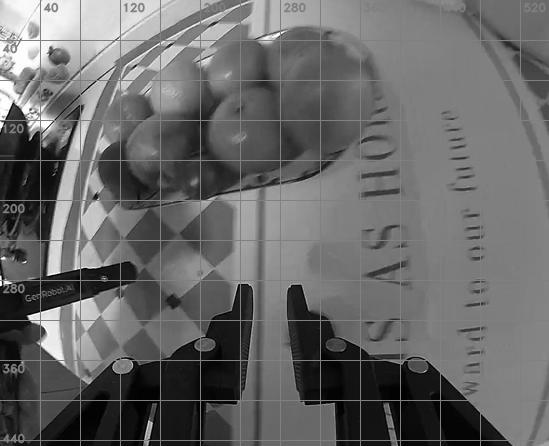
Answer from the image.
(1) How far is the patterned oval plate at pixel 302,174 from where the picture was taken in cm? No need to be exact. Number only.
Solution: 16
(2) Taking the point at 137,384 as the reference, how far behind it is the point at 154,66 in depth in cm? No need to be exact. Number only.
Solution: 27
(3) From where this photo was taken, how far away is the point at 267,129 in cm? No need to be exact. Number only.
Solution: 15
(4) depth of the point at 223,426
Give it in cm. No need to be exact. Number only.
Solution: 17
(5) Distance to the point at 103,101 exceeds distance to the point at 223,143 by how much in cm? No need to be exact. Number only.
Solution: 21
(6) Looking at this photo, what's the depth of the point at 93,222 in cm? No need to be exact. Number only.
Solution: 29
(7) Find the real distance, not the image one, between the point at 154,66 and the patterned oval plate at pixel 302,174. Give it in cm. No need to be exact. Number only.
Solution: 33
